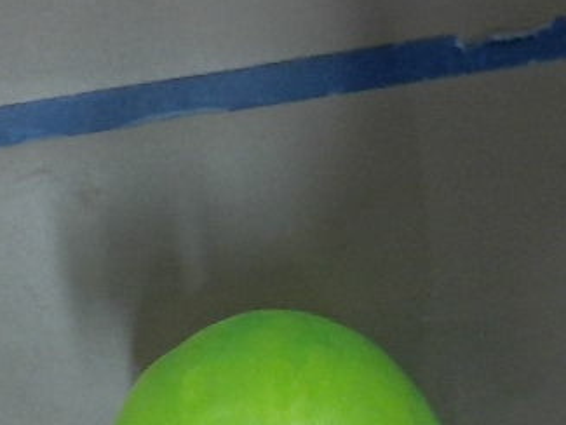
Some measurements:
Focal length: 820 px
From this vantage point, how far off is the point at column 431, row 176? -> 20.1 centimetres
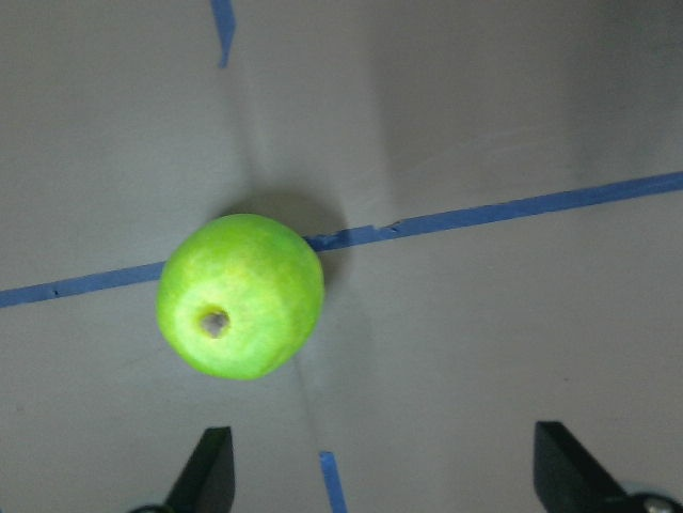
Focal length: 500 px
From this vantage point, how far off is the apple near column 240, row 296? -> 19.9 centimetres
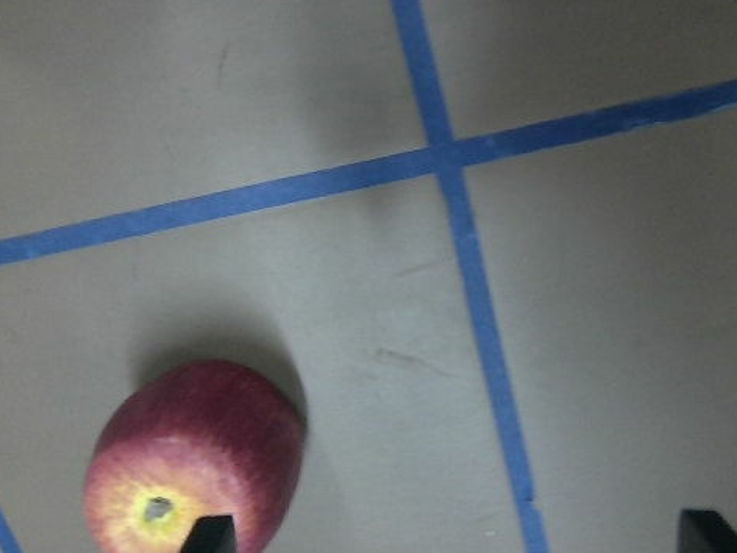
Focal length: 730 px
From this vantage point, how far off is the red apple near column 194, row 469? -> 26.3 centimetres
